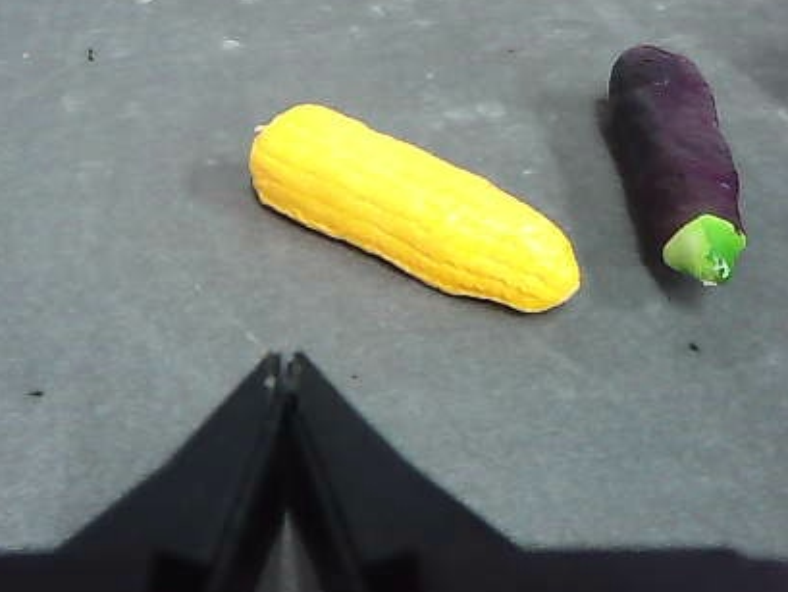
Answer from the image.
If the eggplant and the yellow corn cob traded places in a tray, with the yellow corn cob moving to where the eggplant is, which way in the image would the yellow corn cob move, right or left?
Right.
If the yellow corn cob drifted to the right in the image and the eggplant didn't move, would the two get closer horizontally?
Yes.
